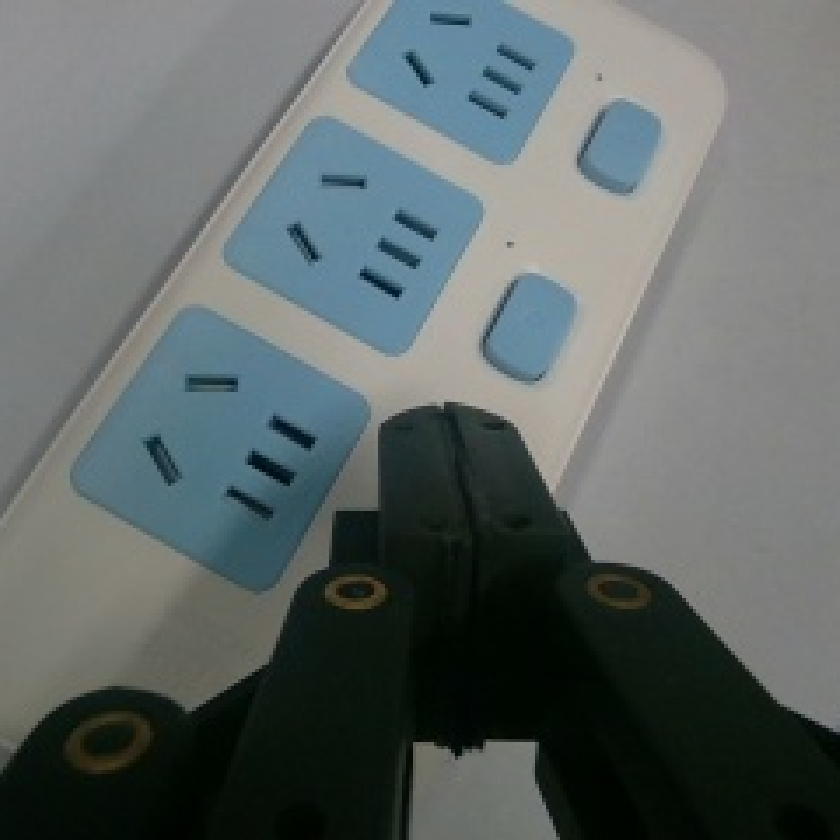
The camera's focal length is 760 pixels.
* **the small blue button seen at [523, 341] breadth:** 1.2 centimeters.
* **the small blue button seen at [523, 341] depth estimate:** 12.7 centimeters.
